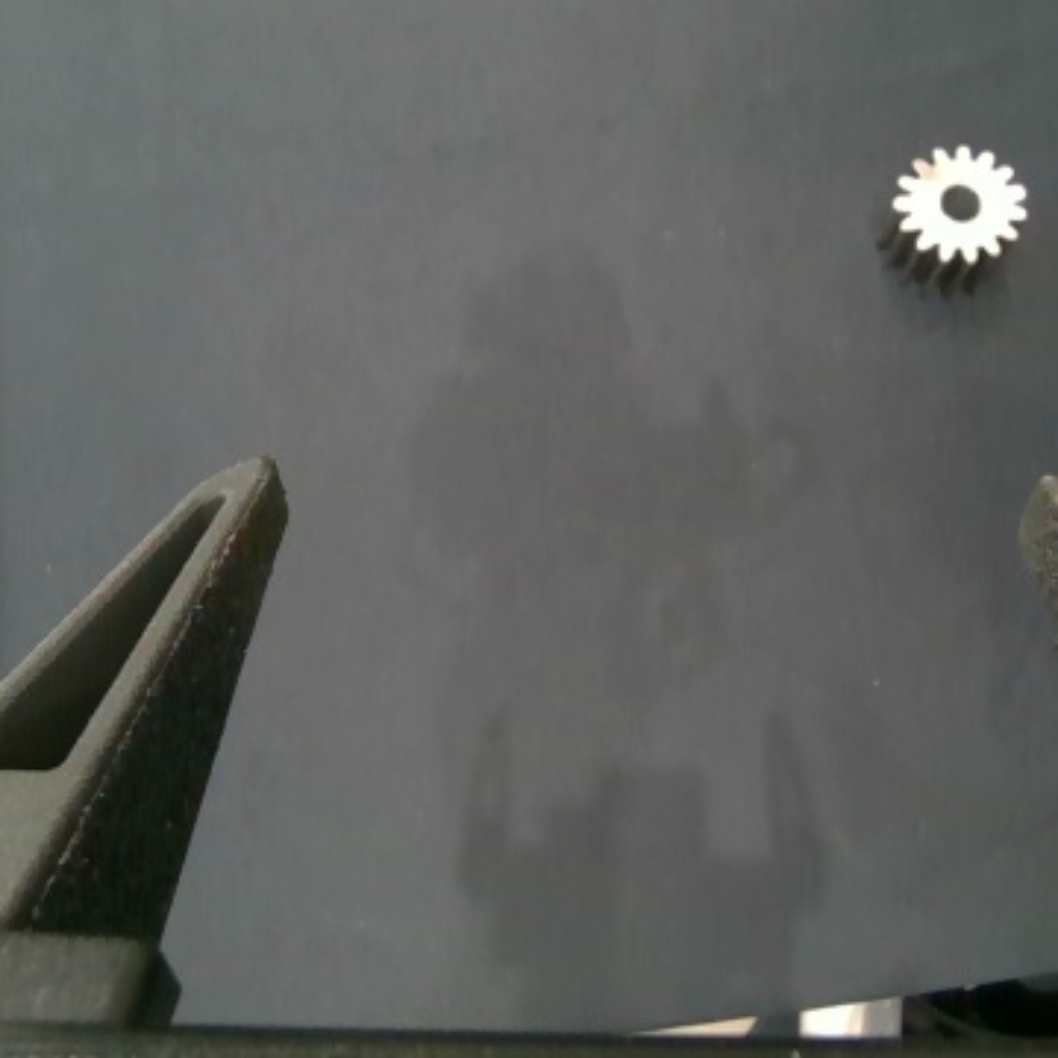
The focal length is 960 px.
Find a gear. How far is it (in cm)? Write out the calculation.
Pixel: (959, 207)
Edge pixels: (931, 284), (977, 157)
Apparent size = √((977 - 931)² + (284 - 157)²) = 135 px
Real size ≈ 5.2 cm
Distance = focal length × real size / apparent size = 960 × 5.2 / 135 = 37.0 cm
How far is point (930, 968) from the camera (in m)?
0.346
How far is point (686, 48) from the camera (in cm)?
42.8
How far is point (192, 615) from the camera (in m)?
0.094
